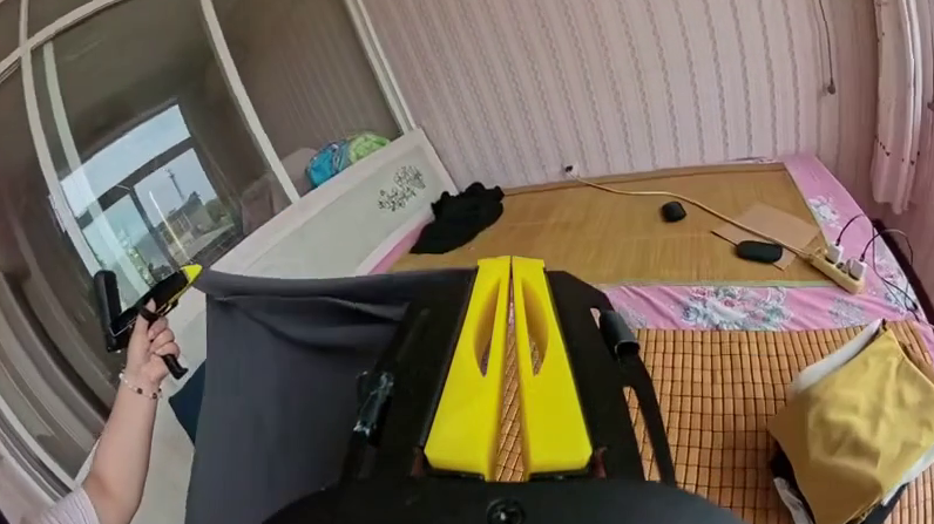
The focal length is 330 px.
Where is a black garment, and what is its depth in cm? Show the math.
Position in the image: (460, 217)
Edge pixels: (411, 253), (495, 187)
Size in pixels = √((495 - 411)² + (253 - 187)²) = 107 px
True size ≈ 55.9 cm
Depth = focal length × true size / size in pixels = 330 × 55.9 / 107 = 172.4 cm
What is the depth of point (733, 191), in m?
1.08
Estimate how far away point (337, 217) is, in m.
1.31
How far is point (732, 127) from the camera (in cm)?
119.9
